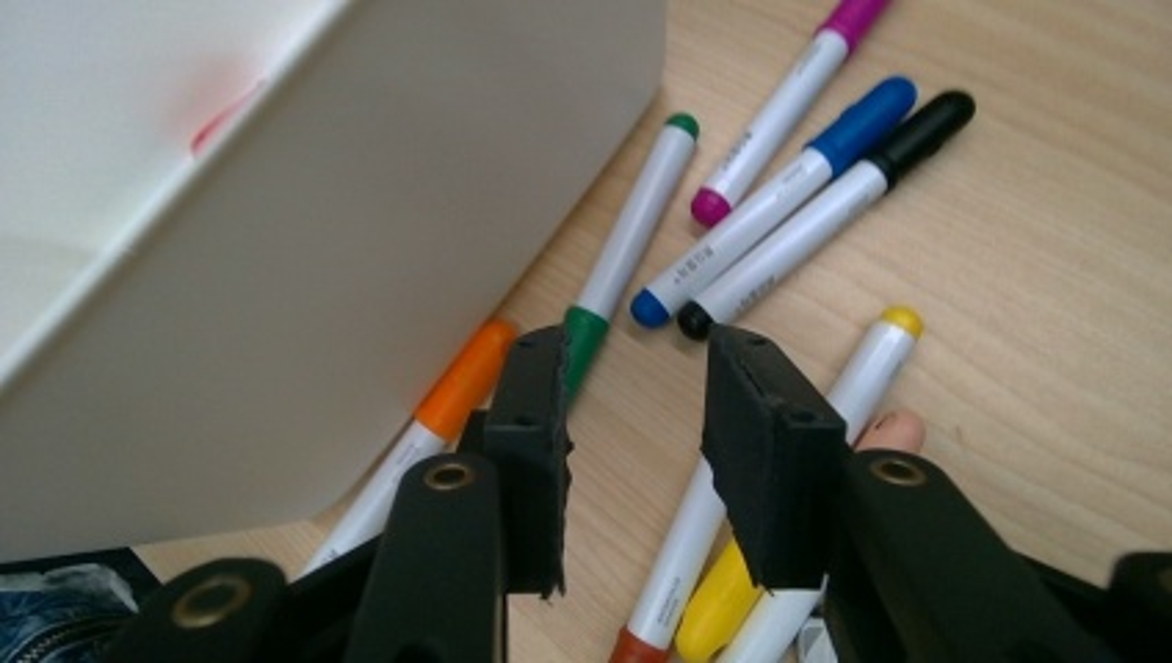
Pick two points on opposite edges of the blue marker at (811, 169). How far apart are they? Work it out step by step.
True span ≈ 13.5 cm
Opposite edges: (637, 320), (911, 83)
Span in pixels = √((911 − 637)² + (320 − 83)²) = 362 px
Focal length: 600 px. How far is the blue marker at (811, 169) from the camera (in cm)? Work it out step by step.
Depth = focal length × true span ÷ span in pixels = 600 × 13.5 ÷ 362 = 22.4 cm
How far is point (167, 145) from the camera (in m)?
0.254
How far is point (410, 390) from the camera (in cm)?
20.6
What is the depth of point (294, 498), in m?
0.189
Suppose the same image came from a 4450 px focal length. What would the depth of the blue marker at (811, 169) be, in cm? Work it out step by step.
Depth = focal length × true span ÷ span in pixels = 4450 × 13.5 ÷ 362 = 166.0 cm
